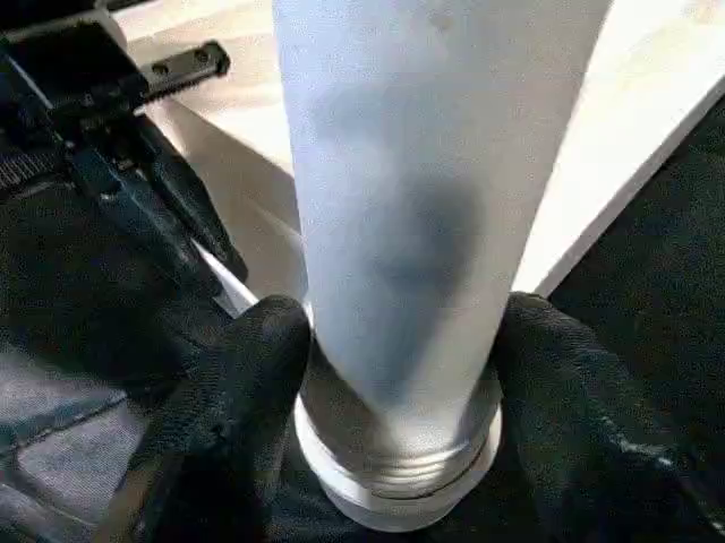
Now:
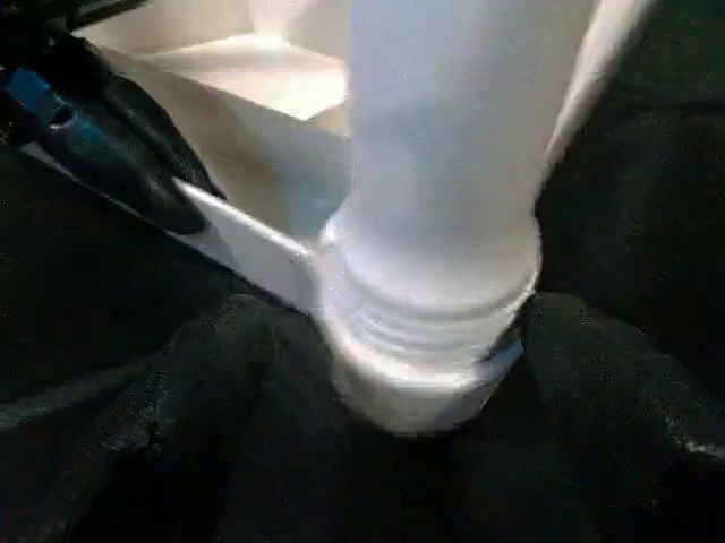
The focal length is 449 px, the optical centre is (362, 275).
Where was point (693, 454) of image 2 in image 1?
on the gripper
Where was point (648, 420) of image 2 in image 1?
on the gripper
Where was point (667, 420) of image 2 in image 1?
on the gripper
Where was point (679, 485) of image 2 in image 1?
on the gripper
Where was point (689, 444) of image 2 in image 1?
on the gripper
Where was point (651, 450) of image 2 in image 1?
on the gripper
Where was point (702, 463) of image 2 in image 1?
on the gripper
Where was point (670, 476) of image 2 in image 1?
on the gripper
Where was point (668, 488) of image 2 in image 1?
on the gripper
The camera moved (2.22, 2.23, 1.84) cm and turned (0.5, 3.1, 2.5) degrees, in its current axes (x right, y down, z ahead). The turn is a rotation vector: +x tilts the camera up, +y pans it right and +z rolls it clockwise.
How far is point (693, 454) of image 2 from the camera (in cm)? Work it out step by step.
Match in image 1: it moves with the camera, so can't triangulate
Estimated depth ≈ 6.0 cm
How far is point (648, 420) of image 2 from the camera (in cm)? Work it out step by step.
Match in image 1: it moves with the camera, so can't triangulate
Estimated depth ≈ 6.6 cm
